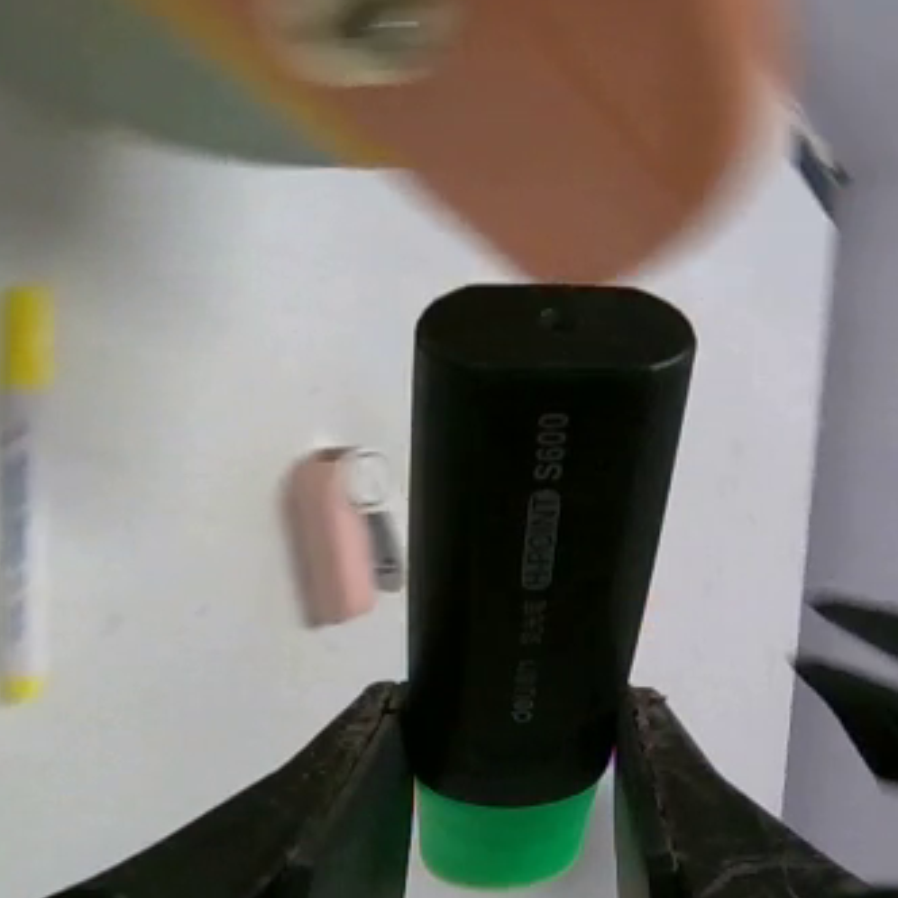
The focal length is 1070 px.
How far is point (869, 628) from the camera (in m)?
0.43
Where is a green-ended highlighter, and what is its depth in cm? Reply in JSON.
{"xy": [547, 388], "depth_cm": 9.5}
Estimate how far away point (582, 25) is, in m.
0.14
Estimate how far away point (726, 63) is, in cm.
15.1
